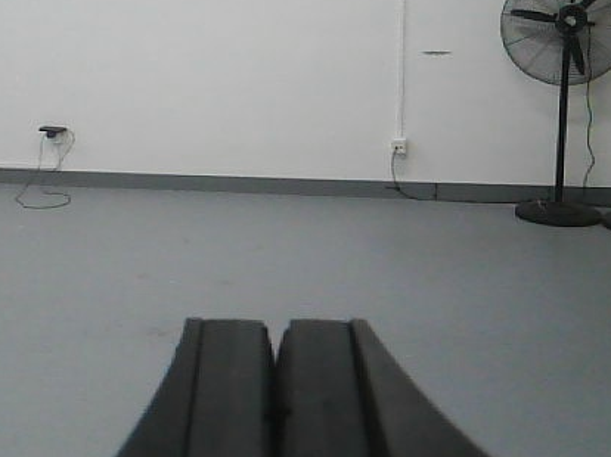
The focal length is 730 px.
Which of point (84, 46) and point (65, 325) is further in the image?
point (84, 46)

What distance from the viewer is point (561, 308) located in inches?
103.26

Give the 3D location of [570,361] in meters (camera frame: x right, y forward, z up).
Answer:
(0.778, 2.240, -0.391)

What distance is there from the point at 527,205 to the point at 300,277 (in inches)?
60.13

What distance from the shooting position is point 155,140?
430.1 cm

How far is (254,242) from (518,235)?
122.5cm

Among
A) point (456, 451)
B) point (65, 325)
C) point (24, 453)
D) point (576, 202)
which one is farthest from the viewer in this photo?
point (576, 202)

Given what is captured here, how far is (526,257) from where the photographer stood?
316.1 cm

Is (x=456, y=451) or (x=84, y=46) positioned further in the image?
(x=84, y=46)

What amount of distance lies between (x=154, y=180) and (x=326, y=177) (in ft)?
3.45

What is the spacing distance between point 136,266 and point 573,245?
190.7 centimetres

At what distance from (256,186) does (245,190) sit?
0.07 m

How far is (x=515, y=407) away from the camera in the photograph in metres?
1.99

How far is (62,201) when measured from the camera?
4102mm

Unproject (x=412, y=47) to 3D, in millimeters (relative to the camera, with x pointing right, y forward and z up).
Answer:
(572, 3900, 970)

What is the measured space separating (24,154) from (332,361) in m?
4.73

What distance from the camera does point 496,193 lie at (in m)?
4.04

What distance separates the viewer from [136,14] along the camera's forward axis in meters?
4.09

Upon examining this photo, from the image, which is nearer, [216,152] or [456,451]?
[456,451]

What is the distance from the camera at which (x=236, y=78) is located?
4.10 m

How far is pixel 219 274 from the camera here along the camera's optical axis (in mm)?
2949

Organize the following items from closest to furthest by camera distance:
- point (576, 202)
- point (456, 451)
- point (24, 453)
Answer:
point (456, 451), point (24, 453), point (576, 202)

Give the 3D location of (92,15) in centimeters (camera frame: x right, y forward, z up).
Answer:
(-123.5, 413.2, 123.5)
